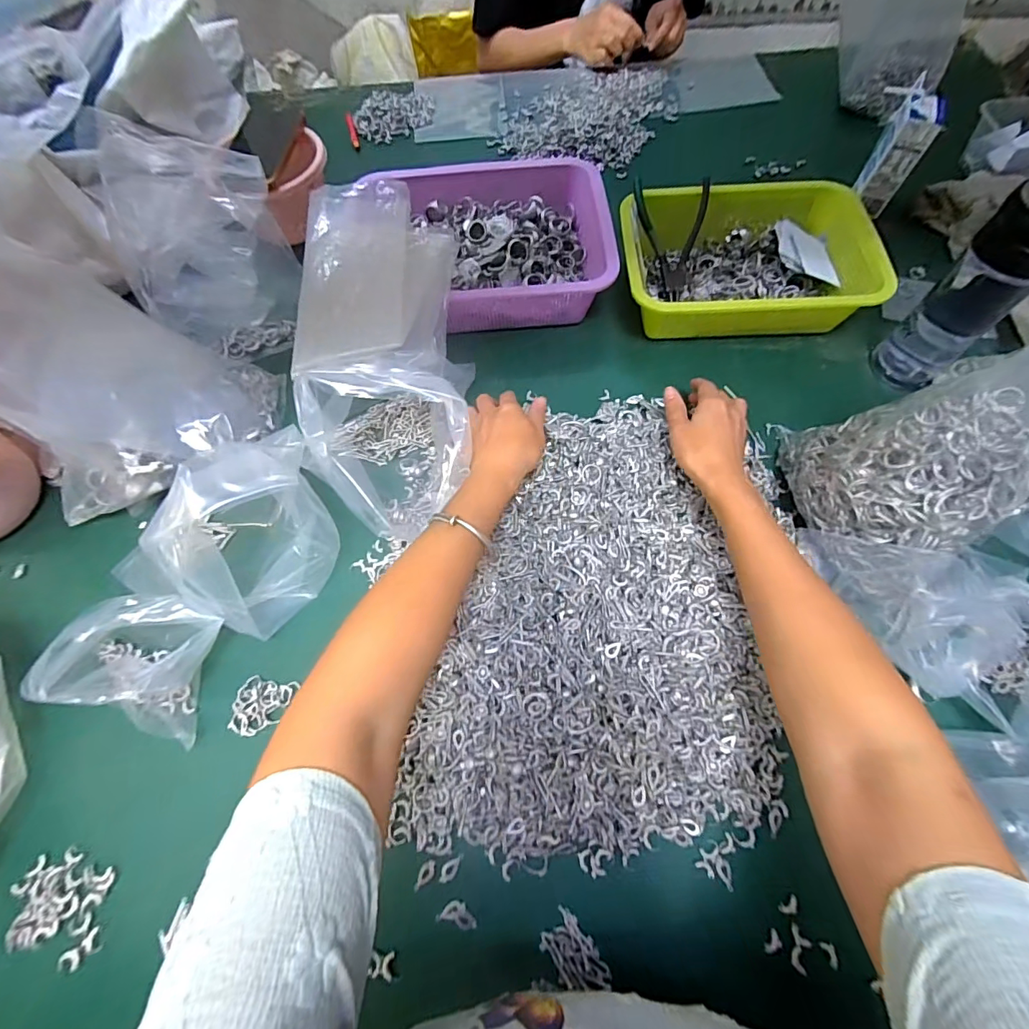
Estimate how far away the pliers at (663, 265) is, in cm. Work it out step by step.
Opposite edges: (709, 177), (669, 301)
Real size across the line of sight ≈ 15.3 cm
Size in the image = √((709 − 669)² + (301 − 177)²) = 130 px
Focal length ≈ 470 px
Distance = focal length × real size / size in the image = 470 × 15.3 / 130 = 55.3 cm
